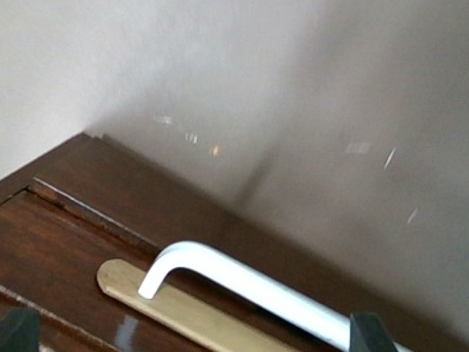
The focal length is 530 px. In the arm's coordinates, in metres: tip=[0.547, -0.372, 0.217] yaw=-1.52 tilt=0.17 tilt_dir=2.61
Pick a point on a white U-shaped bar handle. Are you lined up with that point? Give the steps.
White U-shaped bar handle: at (192, 255)
Spot straight below the gripper: (244, 136)
Offset right in the image ≈ -0.014 m
Offset up in the image ≈ -0.014 m
Image right, in the arm's axes = (cos(yaw), sin(yaw)) = (cos(-1.52), sin(-1.52)) = (0.051, -0.999)
Image up, in the arm's axes = (-sin(yaw), cos(yaw)) = (0.999, 0.051)
Move = offset right × image right + offset up × image up = -0.014 × (0.051, -0.999) + (-0.014) × (0.999, 0.051) = (-0.015, 0.013) m
Target = tip + move = (0.547, -0.372) + (-0.015, 0.013) = (0.532, -0.359) m
Distance to move = √((-0.015)² + 0.013²) = 0.01985 m
Lined up (within 0.02 m)? 0.01985 < 0.02, so yes
